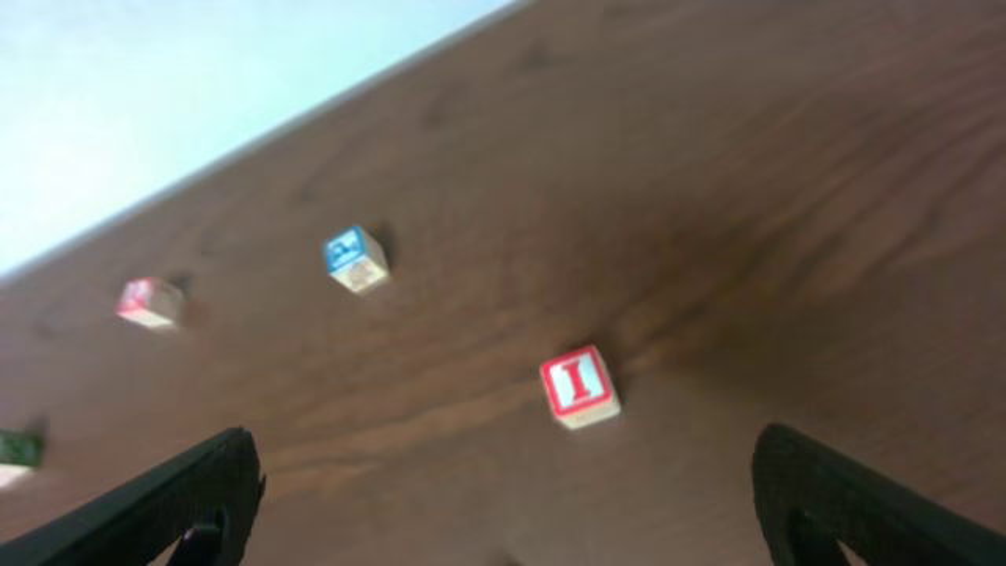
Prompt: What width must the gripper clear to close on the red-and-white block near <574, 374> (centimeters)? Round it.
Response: Looks like 3 cm.

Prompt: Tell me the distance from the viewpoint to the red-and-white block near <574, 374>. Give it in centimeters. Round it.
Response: Roughly 25 cm.

